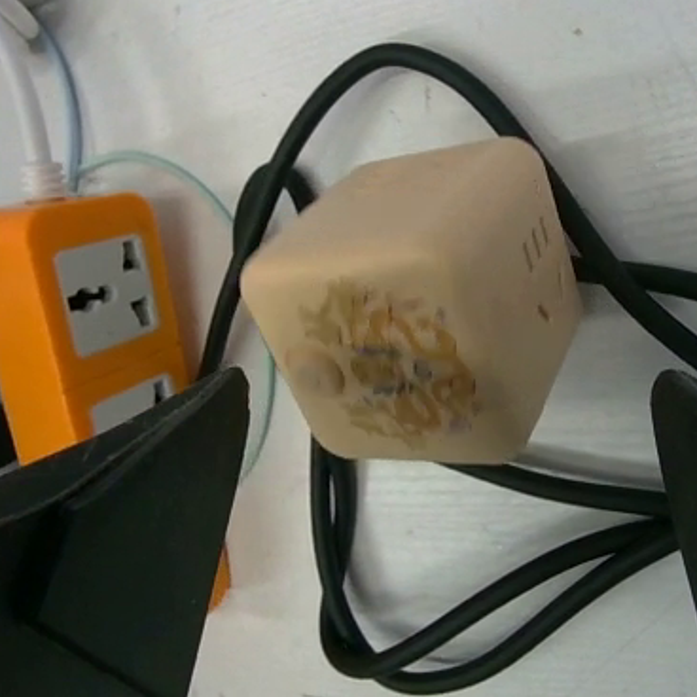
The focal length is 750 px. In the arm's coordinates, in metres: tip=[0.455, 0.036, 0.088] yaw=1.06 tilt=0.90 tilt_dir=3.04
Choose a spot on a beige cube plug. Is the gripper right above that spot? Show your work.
Beige cube plug: at (413, 305)
Where the gripper would land: (449, 389)
Gap right in the image ≈ -0.002 m
Gap up in the image ≈ 0.017 m
Image right, in the arm's axes = (cos(yaw), sin(yaw)) = (cos(1.06), sin(1.06)) = (0.489, 0.872)
Image up, in the arm's axes = (-sin(yaw), cos(yaw)) = (-0.872, 0.489)
Move = gap right × image right + gap up × image up = -0.002 × (0.489, 0.872) + 0.017 × (-0.872, 0.489) = (-0.016, 0.007) m
Target = tip + move = (0.455, 0.036) + (-0.016, 0.007) = (0.439, 0.043) m
Length of the move = √((-0.016)² + 0.007²) = 0.017 m
Lined up (within 0.02 m)? 0.017 < 0.02, so yes
